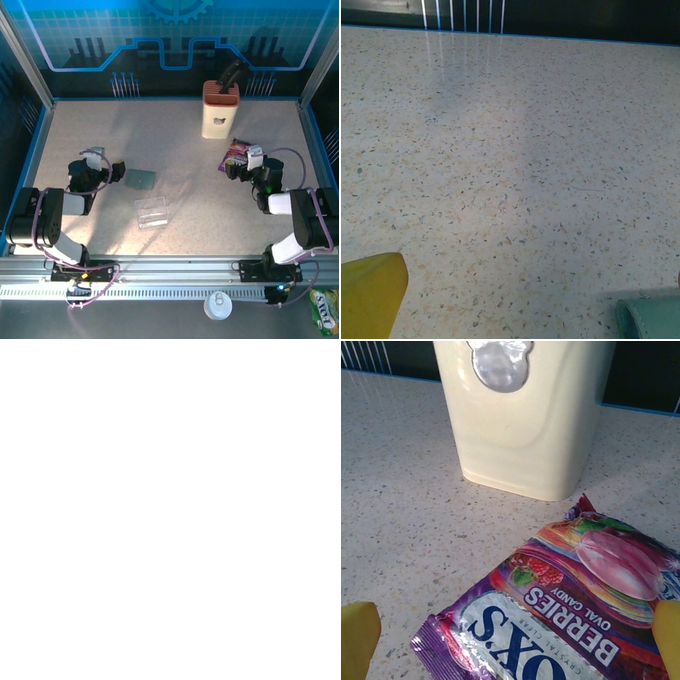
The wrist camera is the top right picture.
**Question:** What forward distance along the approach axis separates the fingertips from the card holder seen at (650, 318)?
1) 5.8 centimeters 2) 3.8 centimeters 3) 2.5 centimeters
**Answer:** 3

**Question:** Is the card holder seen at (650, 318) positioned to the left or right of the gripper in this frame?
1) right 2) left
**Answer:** 1

